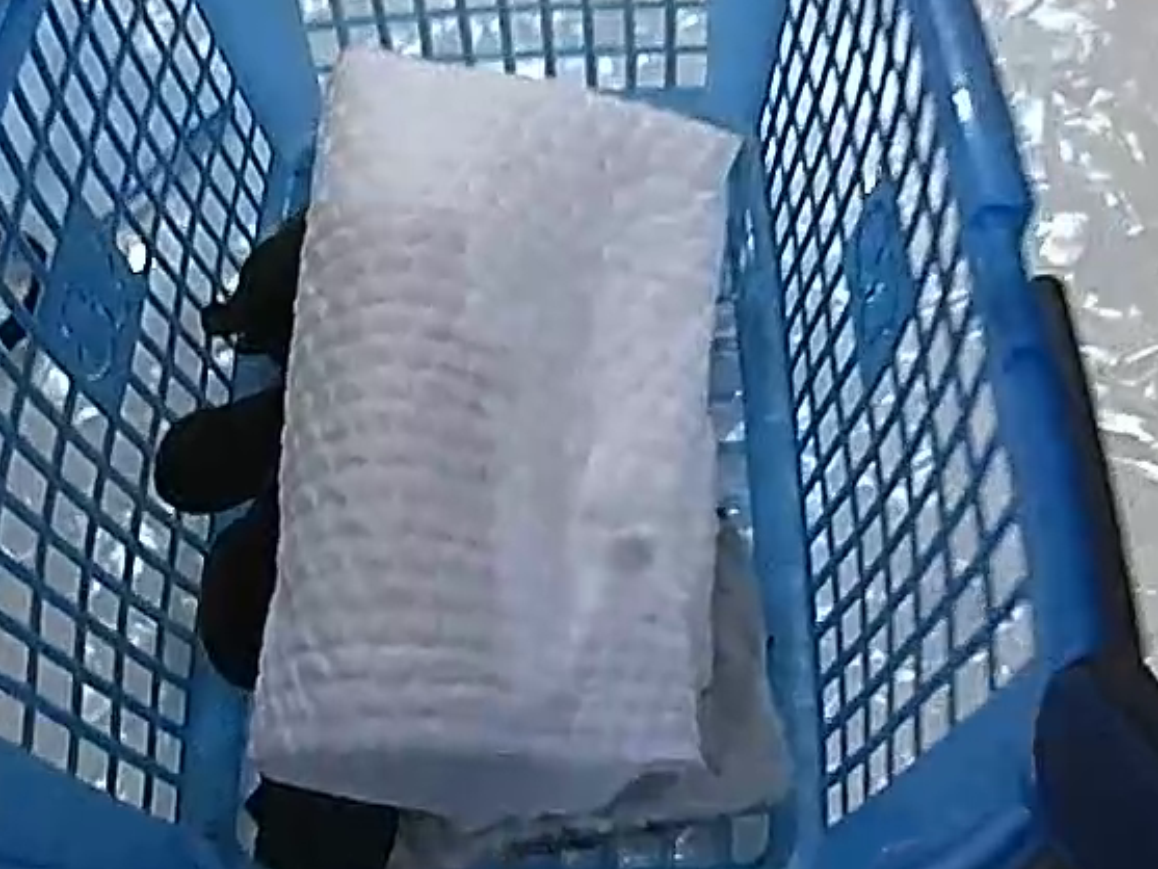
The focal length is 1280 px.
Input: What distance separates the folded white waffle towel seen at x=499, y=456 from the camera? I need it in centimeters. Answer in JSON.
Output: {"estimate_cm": 20.3}
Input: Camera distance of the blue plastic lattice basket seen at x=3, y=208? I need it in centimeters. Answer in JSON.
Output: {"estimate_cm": 22.0}
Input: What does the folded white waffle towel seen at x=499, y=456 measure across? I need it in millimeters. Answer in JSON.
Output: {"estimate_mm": 75}
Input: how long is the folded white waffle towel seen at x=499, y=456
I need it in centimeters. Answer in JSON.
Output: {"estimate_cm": 13.1}
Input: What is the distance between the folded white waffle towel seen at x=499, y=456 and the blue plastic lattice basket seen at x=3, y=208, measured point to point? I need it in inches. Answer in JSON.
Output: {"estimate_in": 4.0}
